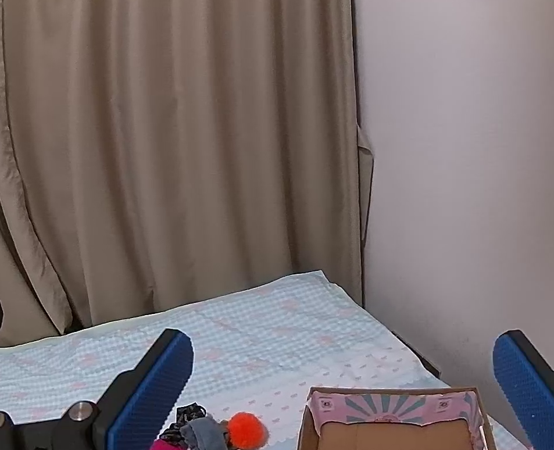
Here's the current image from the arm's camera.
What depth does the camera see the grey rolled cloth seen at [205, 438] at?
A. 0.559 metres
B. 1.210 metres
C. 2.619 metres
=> A
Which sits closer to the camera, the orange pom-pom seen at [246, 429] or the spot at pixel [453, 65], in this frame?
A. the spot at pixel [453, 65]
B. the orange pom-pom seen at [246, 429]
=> B
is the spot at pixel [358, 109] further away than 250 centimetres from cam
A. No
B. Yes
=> A
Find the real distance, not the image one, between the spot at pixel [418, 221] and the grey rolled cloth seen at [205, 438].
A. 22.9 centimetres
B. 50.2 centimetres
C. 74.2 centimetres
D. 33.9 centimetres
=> C
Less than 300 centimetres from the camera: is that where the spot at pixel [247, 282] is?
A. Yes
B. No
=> A
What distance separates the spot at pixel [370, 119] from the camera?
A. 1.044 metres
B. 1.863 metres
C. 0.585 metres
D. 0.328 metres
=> A
